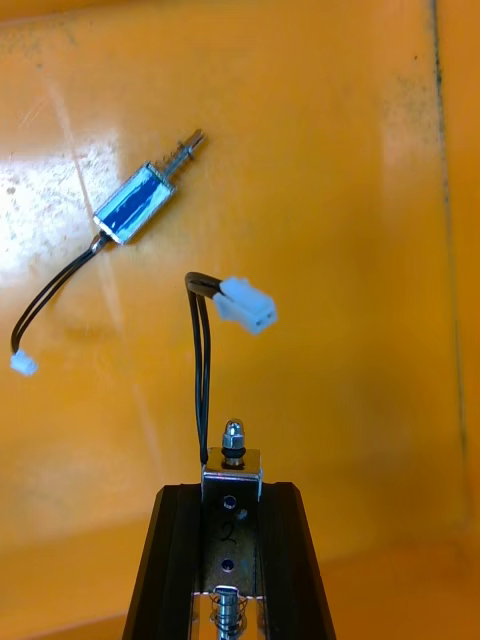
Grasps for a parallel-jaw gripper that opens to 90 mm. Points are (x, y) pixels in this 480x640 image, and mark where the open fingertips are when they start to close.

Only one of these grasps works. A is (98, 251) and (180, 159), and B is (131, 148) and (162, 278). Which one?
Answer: A

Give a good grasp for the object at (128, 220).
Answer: [[77, 267], [199, 140]]

